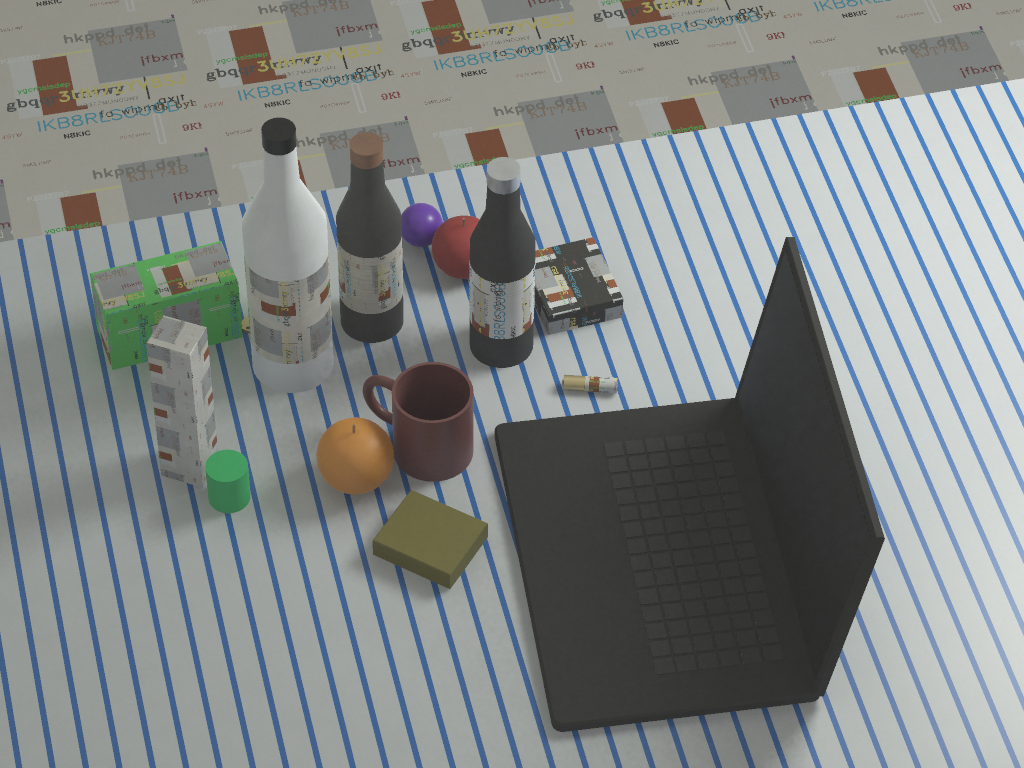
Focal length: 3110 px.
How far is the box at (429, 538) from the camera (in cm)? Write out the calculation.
Real size ≈ 8.4 cm
Edges: (388, 520), (472, 558)
Apparent size = √((472 - 388)² + (558 - 520)²) = 92 px
Depth = focal length × real size / apparent size = 3110 × 8.4 / 92 = 284.0 cm
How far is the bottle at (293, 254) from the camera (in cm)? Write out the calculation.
Real size ≈ 7.4 cm
Edges: (244, 257), (327, 252)
Apparent size = √((327 - 244)² + (257 - 252)²) = 83 px
Depth = focal length × real size / apparent size = 3110 × 7.4 / 83 = 277.3 cm
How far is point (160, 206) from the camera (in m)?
3.997
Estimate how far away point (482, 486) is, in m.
2.815
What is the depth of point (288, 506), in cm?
279.7
